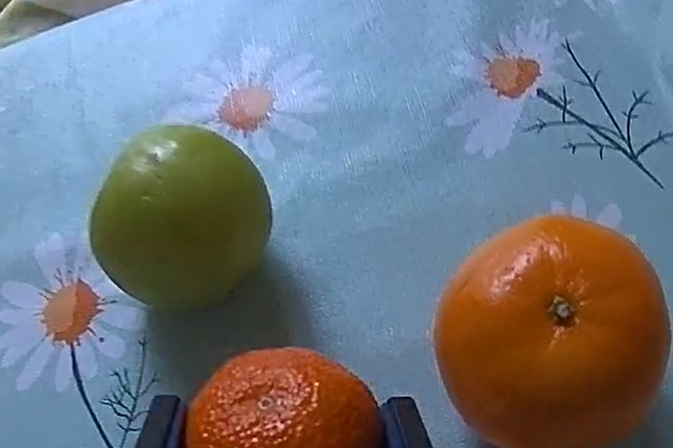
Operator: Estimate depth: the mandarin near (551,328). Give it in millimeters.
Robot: ~127mm
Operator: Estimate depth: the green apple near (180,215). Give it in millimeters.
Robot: ~165mm
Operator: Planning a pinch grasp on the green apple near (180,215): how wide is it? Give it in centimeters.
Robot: ~4.9cm
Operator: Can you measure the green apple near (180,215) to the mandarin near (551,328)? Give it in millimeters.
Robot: ~95mm
